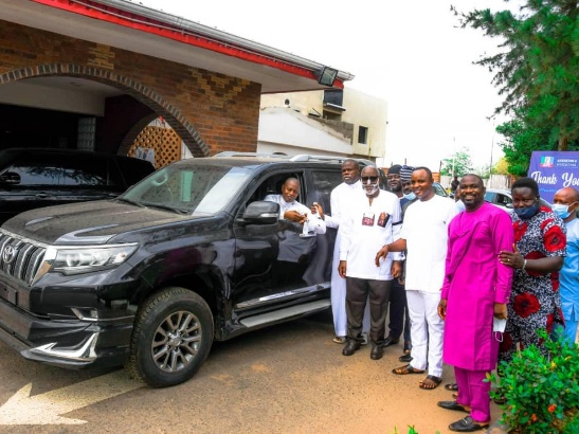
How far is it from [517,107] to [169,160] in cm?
889

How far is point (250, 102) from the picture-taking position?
9.76 m

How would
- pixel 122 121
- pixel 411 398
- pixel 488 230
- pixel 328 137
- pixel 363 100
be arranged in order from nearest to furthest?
pixel 488 230 → pixel 411 398 → pixel 122 121 → pixel 328 137 → pixel 363 100

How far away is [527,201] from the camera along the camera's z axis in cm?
345

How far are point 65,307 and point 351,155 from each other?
23975 mm

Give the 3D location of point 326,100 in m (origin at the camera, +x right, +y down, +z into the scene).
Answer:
(2.54, -8.03, 34.38)

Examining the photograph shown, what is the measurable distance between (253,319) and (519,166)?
15.5 m

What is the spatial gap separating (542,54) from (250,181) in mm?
6515

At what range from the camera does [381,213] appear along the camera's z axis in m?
4.55

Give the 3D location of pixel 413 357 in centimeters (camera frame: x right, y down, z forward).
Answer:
(108, 123, 440)

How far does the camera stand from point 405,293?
4705mm

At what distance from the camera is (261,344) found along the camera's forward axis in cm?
490

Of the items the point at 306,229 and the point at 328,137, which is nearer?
the point at 306,229

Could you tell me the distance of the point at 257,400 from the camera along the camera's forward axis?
3.69 m

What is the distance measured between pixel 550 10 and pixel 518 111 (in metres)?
3.01

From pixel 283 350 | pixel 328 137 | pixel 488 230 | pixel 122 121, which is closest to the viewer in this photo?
pixel 488 230

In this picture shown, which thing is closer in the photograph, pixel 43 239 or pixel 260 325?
pixel 43 239

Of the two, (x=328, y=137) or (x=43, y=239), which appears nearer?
(x=43, y=239)

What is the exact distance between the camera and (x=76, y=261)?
11.3 ft

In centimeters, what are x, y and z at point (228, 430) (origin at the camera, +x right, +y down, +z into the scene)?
(-40, 138, 324)

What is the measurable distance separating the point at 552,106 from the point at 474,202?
6.98 meters

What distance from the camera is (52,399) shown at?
3.50 m

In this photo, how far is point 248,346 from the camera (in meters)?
4.81
